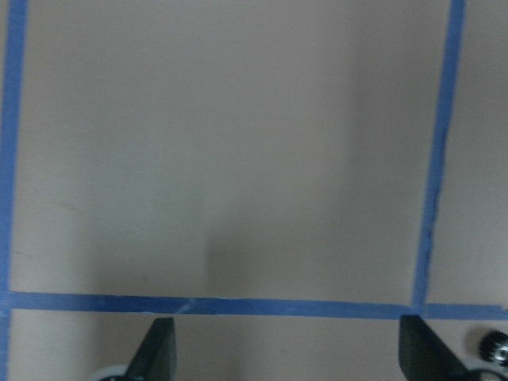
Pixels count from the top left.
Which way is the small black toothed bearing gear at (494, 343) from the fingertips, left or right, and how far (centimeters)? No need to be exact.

Maybe 14 centimeters right.

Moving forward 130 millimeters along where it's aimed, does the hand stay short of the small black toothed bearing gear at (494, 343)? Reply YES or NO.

NO.

